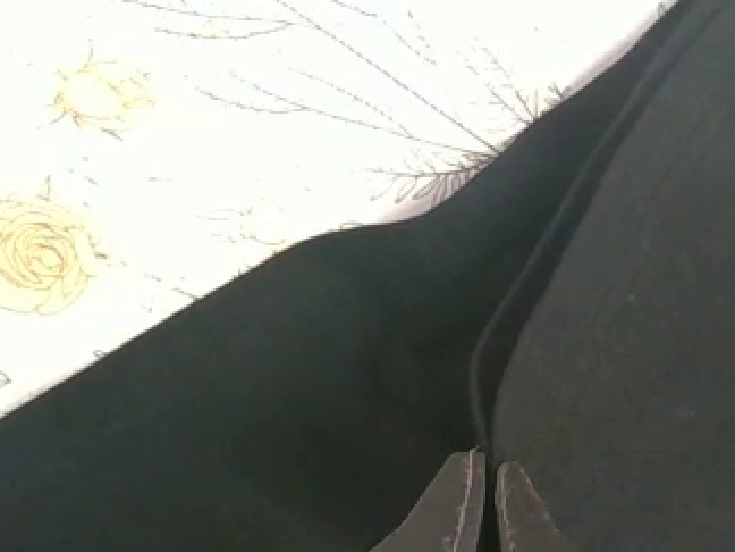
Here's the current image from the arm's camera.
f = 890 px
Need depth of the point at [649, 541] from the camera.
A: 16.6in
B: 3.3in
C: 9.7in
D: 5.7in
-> C: 9.7in
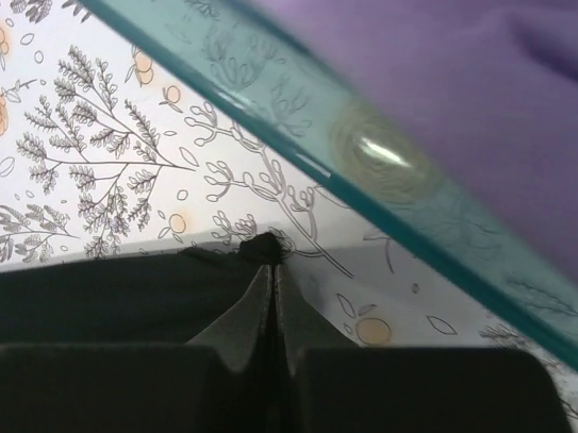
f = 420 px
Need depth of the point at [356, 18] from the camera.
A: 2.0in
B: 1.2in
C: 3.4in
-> A: 2.0in
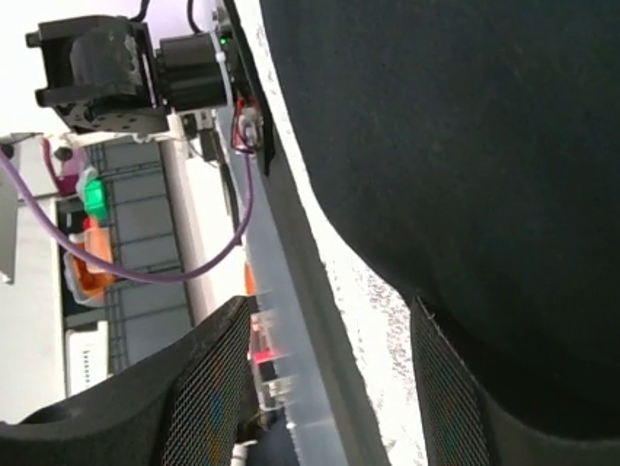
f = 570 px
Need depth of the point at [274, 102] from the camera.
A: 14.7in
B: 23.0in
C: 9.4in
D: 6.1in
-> A: 14.7in
